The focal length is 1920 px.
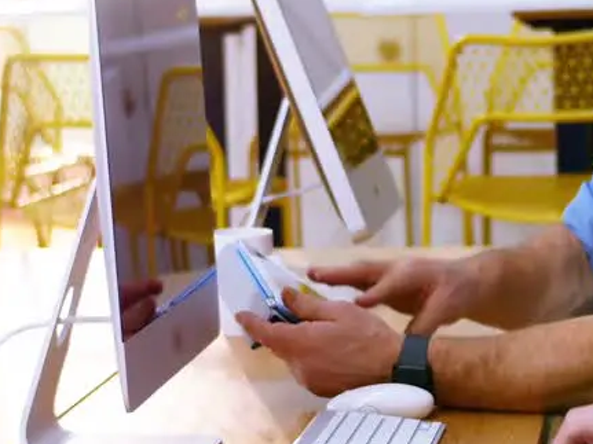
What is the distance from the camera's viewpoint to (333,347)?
1.98 metres

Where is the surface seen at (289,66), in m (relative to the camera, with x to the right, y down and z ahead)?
(-0.01, -0.18, 2.17)

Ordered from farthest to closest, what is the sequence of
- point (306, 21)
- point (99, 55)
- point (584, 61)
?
point (584, 61) > point (306, 21) > point (99, 55)

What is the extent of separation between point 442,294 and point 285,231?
2860 mm

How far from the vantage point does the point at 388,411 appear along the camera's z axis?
1913 millimetres

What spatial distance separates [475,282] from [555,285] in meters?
0.14

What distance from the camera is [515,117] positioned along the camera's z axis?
15.2ft

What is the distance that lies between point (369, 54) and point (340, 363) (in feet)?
11.6

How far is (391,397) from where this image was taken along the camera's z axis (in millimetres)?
1914

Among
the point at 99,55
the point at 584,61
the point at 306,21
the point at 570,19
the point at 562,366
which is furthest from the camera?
the point at 570,19

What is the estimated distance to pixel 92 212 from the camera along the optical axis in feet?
6.07

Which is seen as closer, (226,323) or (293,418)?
(293,418)

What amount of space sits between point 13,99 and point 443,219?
1.37 meters

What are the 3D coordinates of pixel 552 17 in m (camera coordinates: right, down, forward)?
(0.74, -0.59, 5.46)

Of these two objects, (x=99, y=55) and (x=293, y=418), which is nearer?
(x=99, y=55)

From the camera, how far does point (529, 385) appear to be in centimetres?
195

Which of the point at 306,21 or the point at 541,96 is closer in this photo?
the point at 306,21

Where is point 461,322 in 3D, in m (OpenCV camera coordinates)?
(0.22, 0.13, 2.56)

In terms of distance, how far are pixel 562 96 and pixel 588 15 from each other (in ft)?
2.53

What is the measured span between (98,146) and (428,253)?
137cm

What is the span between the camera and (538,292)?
2521 mm

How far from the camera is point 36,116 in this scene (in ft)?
18.5

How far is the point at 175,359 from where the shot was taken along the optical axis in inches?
73.7
